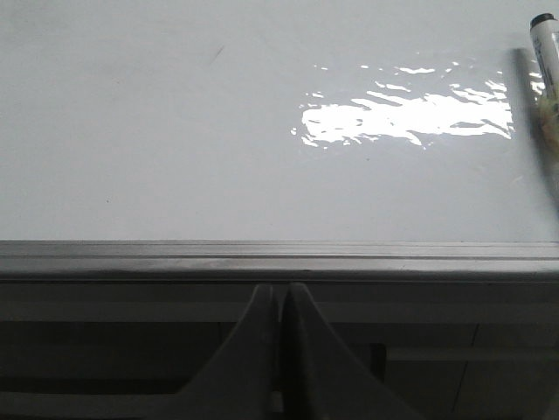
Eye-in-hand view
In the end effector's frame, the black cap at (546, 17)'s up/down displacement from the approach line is 79 millimeters up.
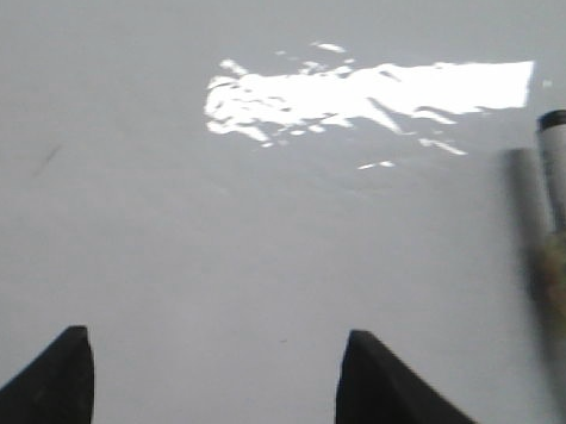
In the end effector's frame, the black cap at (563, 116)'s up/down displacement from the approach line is 20 millimeters up.
